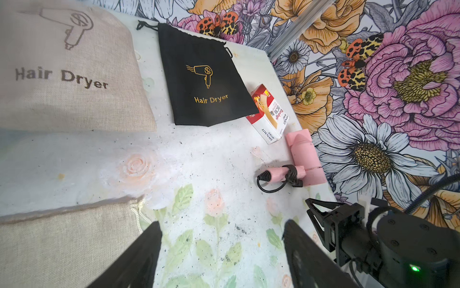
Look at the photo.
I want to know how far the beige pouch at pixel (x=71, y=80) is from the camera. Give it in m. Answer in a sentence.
From the viewpoint of this photo, the beige pouch at pixel (x=71, y=80) is 0.190 m away.

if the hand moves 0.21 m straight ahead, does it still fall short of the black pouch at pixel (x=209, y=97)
yes

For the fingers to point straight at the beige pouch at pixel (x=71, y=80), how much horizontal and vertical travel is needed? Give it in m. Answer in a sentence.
The in-plane displacement between the gripper axis and the beige pouch at pixel (x=71, y=80) amounts to 0.182 m to the left and 0.060 m up.

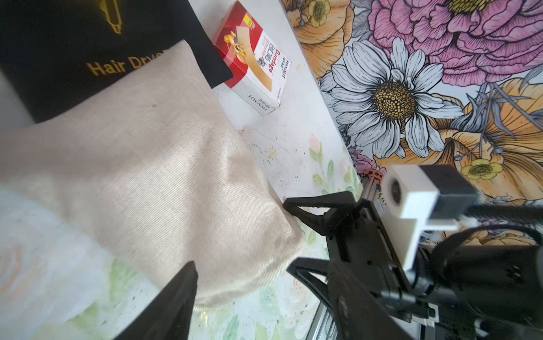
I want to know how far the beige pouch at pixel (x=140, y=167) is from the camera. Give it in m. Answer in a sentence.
From the viewpoint of this photo, the beige pouch at pixel (x=140, y=167) is 0.157 m away.

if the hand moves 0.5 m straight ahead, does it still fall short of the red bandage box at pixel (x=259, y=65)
no

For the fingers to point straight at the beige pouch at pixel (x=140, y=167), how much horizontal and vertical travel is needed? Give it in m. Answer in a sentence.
The in-plane displacement between the gripper axis and the beige pouch at pixel (x=140, y=167) amounts to 0.103 m to the left and 0.015 m up.

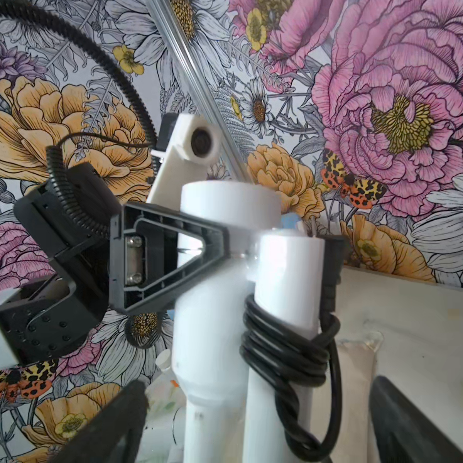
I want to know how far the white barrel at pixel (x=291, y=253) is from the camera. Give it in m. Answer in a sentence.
From the viewpoint of this photo, the white barrel at pixel (x=291, y=253) is 0.121 m away.

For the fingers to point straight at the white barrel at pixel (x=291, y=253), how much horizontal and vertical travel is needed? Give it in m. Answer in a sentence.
The in-plane displacement between the gripper axis and the white barrel at pixel (x=291, y=253) amounts to 0.016 m to the right and 0.029 m up.

